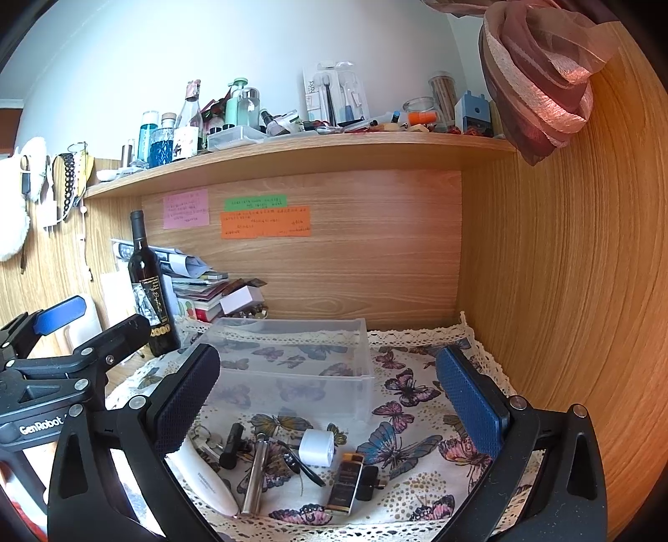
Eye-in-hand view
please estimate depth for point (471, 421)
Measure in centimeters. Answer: 6.8 cm
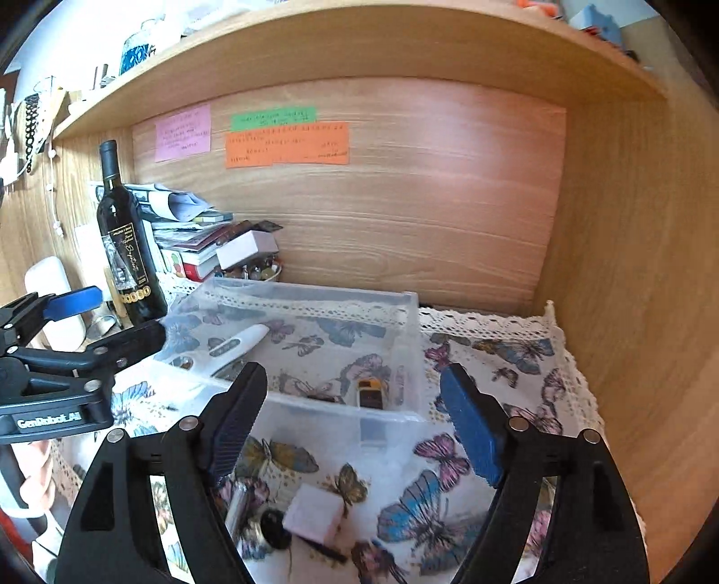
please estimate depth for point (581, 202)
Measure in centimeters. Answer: 24.1 cm
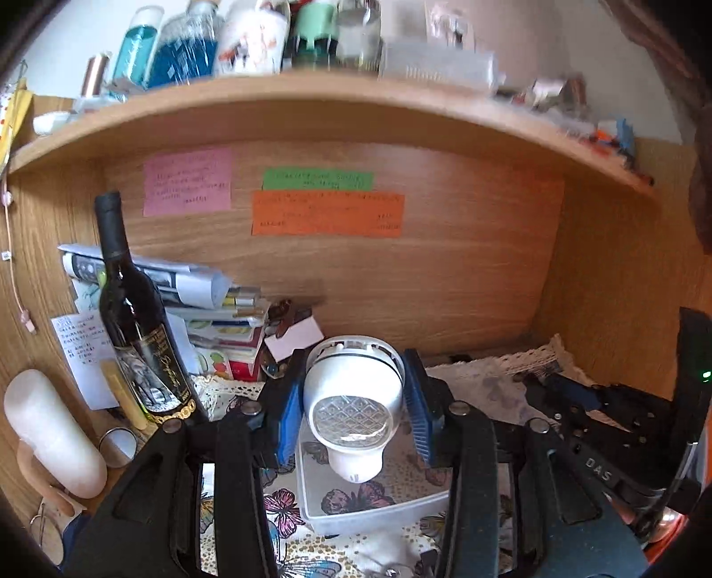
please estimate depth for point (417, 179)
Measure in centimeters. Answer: 34.2 cm
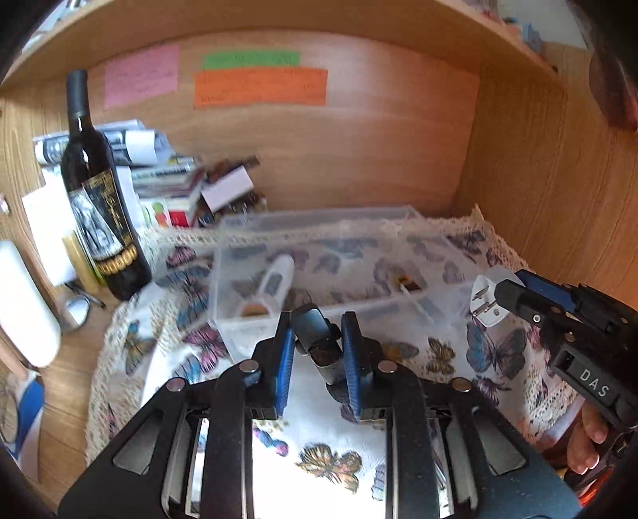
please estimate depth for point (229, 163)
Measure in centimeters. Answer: 31.4 cm
